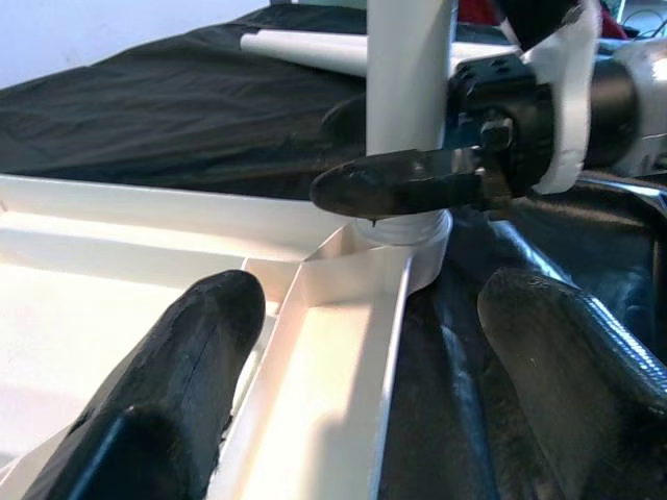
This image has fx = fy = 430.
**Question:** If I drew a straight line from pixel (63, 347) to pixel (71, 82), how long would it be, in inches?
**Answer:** approx 17 in

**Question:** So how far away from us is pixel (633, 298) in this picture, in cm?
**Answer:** It's 24 cm away.

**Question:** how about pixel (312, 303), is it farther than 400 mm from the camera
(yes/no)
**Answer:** No.

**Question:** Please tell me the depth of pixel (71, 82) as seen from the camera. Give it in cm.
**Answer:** Roughly 52 cm.

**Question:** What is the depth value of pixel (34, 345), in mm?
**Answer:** The camera is 210 mm from pixel (34, 345).

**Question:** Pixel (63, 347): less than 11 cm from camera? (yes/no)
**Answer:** No.

